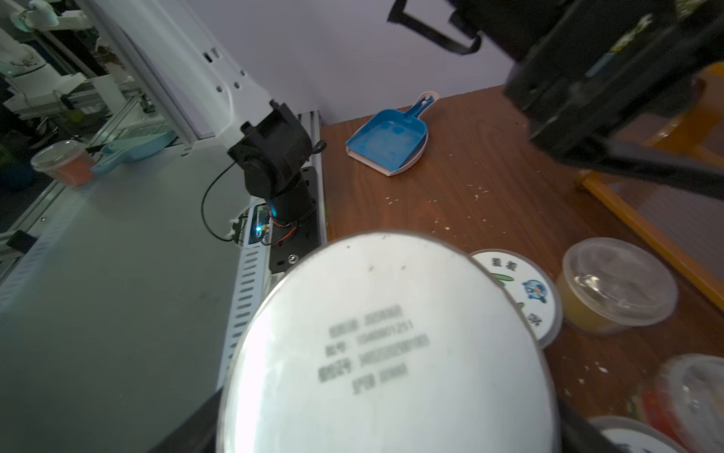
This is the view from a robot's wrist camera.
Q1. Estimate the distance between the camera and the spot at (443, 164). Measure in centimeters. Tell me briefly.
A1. Close to 45.6 cm.

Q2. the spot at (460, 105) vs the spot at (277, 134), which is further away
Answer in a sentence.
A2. The farther one is the spot at (460, 105).

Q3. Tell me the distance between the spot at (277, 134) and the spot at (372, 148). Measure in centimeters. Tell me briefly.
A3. Estimated: 22.3 cm.

